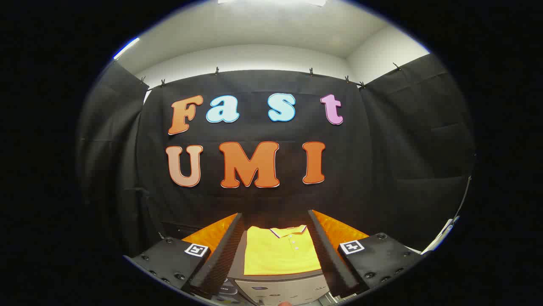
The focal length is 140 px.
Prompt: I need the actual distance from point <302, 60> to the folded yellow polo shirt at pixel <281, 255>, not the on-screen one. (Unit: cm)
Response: 177.7 cm

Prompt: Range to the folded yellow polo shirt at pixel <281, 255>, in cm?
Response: 34.0 cm

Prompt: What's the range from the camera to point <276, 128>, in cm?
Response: 91.5 cm

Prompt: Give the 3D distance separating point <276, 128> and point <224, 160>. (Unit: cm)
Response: 41.6 cm

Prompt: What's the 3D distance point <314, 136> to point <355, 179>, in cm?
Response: 51.5 cm

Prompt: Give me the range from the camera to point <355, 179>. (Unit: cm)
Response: 95.4 cm

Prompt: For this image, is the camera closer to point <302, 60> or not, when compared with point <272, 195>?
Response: No

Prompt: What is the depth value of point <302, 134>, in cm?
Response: 93.4 cm

